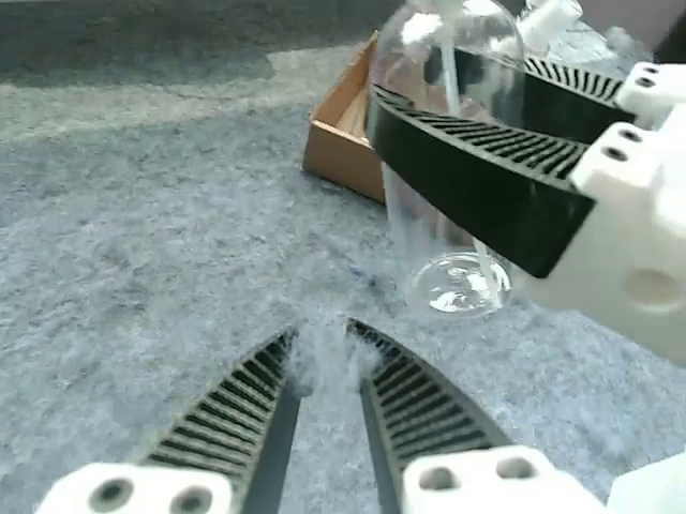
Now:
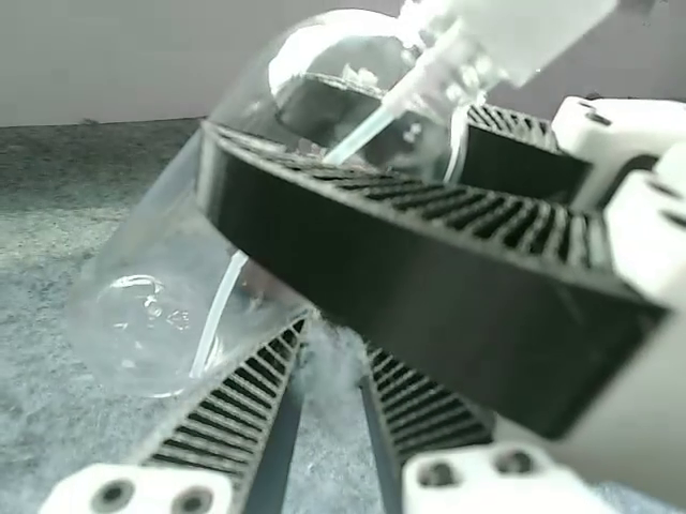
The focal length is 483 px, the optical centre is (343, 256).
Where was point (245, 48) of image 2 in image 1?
out of view
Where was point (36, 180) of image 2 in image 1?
[127, 54]
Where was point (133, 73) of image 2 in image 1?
out of view
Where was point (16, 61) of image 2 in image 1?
out of view
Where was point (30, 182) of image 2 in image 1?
[122, 56]
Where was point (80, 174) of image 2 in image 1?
[166, 48]
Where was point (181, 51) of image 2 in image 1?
out of view
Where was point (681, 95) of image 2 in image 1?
out of view
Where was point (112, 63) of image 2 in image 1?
out of view
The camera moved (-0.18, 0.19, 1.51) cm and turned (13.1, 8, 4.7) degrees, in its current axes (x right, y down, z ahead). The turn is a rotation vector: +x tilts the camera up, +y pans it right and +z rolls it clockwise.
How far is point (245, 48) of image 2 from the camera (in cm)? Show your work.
In image 1: out of view, so can't triangulate
Depth ≈ 48.8 cm
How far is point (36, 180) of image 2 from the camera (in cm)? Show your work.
In image 1: (127, 54)
Lens distortion: small
Without the rotation = (127, 54) rotated by (-13.1, -8, -4.7) degrees = (45, 185)
Shift in x = 45 − 36 = 9 px, too small to triangulate
Depth ≈ 38.0 cm
